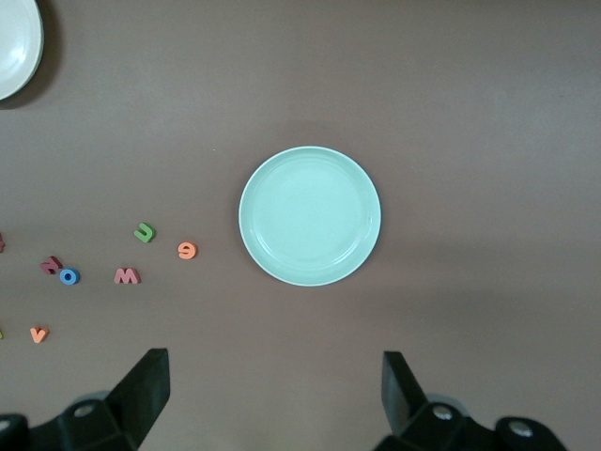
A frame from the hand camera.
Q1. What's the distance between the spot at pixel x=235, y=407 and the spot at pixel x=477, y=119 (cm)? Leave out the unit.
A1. 58

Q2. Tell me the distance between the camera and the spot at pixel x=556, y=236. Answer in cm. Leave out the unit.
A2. 53

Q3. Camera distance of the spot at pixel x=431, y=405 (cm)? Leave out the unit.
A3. 11

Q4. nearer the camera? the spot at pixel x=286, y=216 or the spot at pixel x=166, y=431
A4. spot at pixel x=286, y=216

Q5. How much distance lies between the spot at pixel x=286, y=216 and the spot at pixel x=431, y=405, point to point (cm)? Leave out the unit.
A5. 43

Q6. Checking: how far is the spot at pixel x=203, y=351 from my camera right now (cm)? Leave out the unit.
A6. 58

